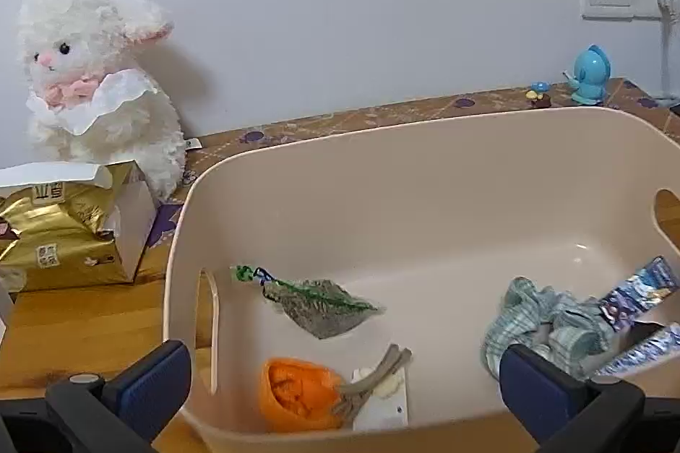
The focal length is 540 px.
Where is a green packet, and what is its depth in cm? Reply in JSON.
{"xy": [320, 305], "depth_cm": 33.2}
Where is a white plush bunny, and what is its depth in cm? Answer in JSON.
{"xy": [93, 81], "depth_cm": 43.7}
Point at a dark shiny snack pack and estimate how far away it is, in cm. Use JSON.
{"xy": [638, 291], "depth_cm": 28.8}
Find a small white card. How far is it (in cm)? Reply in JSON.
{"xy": [383, 404], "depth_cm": 28.6}
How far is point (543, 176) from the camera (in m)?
0.360
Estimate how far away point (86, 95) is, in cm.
43.5
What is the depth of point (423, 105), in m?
0.623
